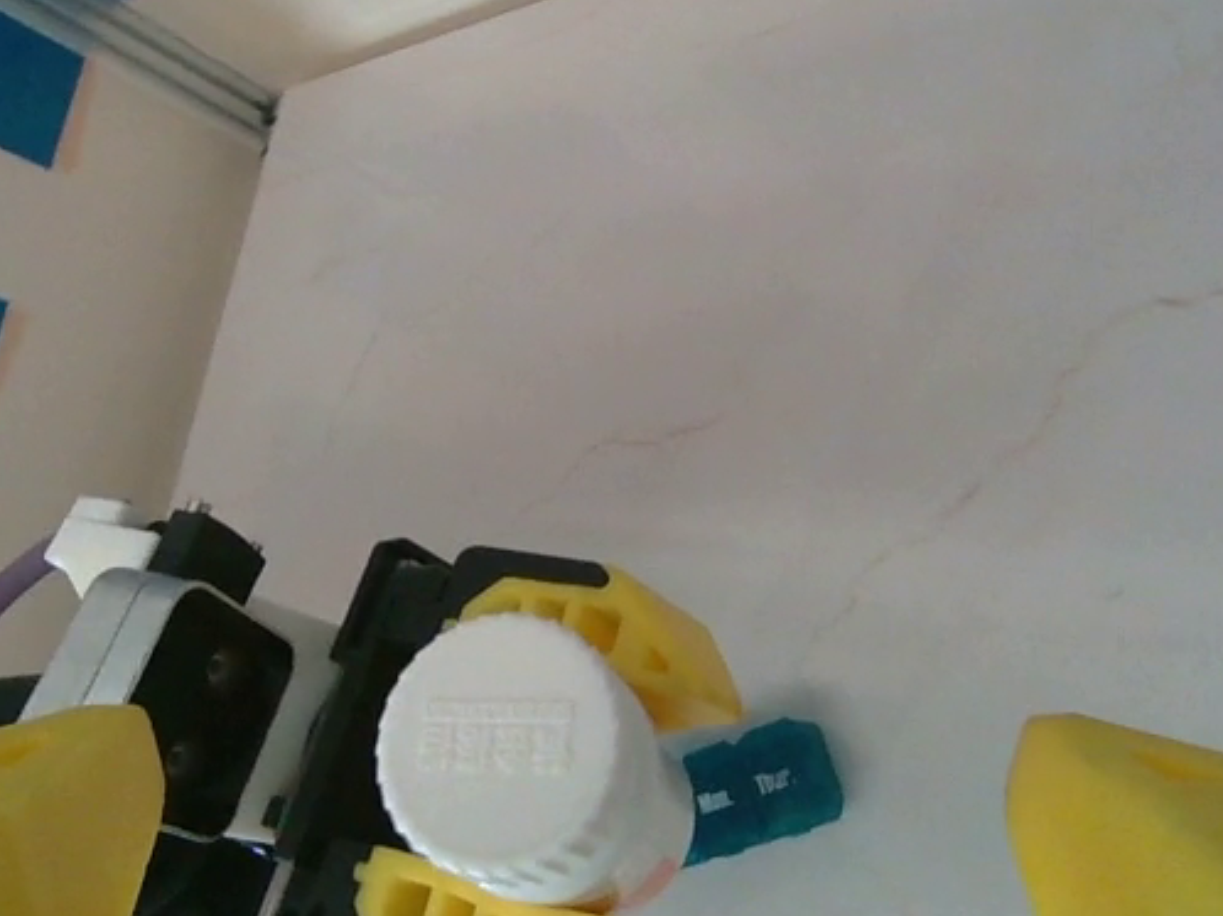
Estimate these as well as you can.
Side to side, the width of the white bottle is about 38 mm.
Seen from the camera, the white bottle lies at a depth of 144 mm.
